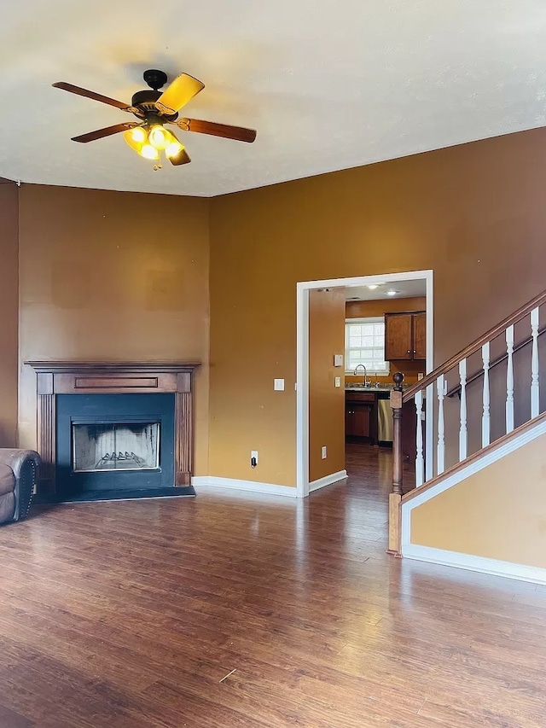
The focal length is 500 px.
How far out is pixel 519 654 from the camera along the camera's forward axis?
7.55ft

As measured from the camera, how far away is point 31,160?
4.50 m

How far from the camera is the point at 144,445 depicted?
17.8ft

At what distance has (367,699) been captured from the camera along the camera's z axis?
198cm

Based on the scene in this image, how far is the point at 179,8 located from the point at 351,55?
1.00 metres

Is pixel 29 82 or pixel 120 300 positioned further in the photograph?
pixel 120 300

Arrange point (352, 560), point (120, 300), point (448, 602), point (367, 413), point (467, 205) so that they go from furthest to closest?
point (367, 413) > point (120, 300) > point (467, 205) > point (352, 560) > point (448, 602)

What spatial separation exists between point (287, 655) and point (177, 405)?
3.38 m

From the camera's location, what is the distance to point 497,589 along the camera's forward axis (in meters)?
2.96

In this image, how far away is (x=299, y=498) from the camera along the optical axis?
4961 mm

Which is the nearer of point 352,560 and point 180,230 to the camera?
point 352,560

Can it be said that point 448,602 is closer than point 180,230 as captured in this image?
Yes

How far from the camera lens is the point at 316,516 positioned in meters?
4.39

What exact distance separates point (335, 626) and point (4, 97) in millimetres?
3878

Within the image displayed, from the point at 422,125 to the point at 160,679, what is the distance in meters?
3.88

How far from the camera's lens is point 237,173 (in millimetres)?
4824

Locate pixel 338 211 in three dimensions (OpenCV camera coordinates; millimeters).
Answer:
(619, -1448, 4777)

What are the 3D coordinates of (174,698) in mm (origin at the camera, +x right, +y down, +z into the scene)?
(-388, 1318, 1985)

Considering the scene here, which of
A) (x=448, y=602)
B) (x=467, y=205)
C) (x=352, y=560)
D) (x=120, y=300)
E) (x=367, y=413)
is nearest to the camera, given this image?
(x=448, y=602)

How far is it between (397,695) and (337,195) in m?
4.04

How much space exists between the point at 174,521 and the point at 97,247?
2.89 metres

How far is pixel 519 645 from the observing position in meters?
2.38

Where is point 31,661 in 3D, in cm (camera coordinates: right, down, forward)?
(-107, 132, 224)
